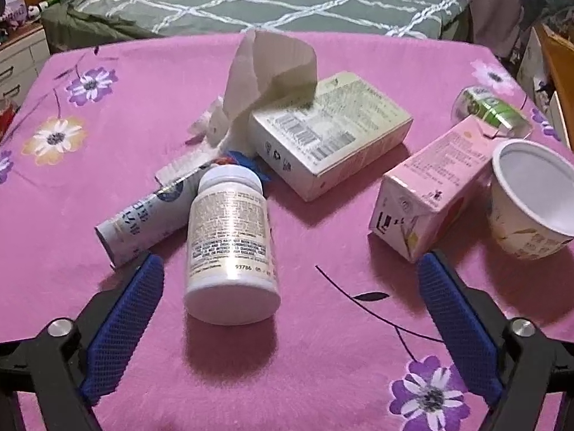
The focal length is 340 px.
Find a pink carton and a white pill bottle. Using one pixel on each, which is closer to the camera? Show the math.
Pink carton: at (435, 188), depth ≈ 17.8 cm
White pill bottle: at (232, 244), depth ≈ 15.7 cm
Depths: 15.7 < 17.8
Answer: white pill bottle
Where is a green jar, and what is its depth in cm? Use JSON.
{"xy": [491, 110], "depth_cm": 26.3}
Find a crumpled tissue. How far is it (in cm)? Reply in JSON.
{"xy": [273, 76], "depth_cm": 26.4}
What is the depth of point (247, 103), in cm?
26.2
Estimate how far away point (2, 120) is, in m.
1.211
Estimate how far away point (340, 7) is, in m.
1.181
